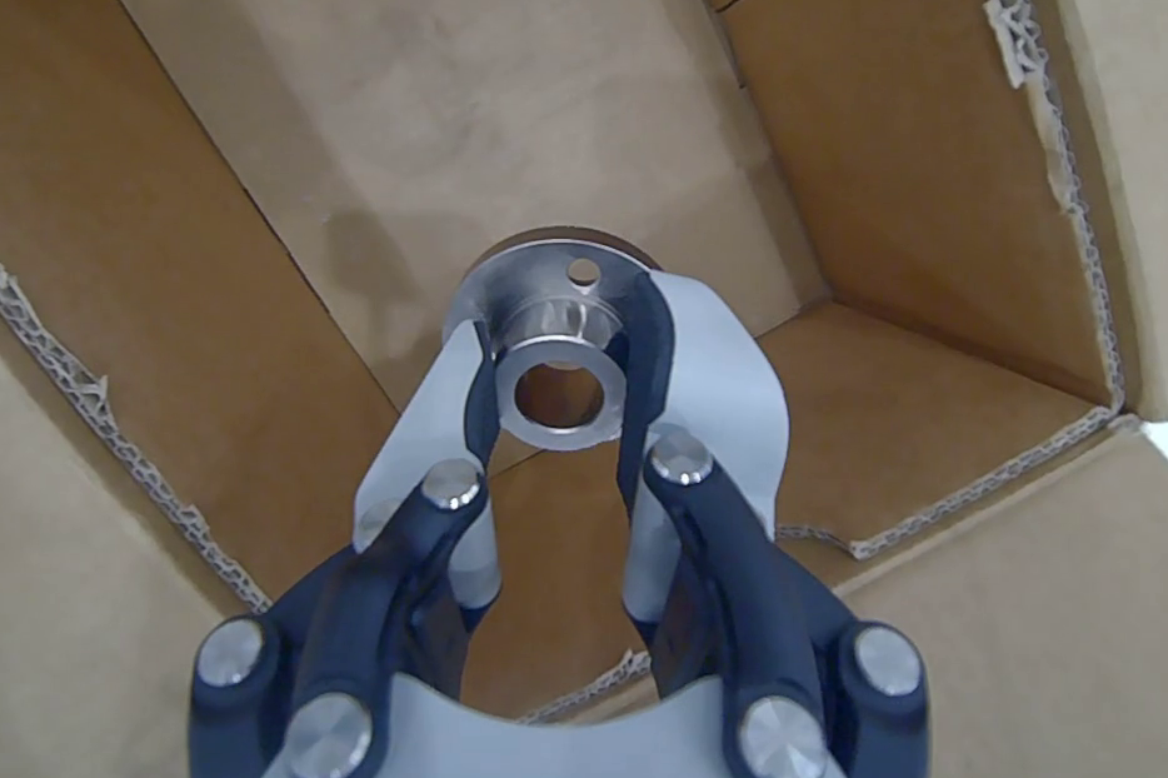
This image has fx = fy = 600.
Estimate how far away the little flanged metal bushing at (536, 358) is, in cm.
13.0
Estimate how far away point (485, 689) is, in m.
0.178
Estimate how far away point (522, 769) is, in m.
0.057
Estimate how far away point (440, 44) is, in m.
0.251
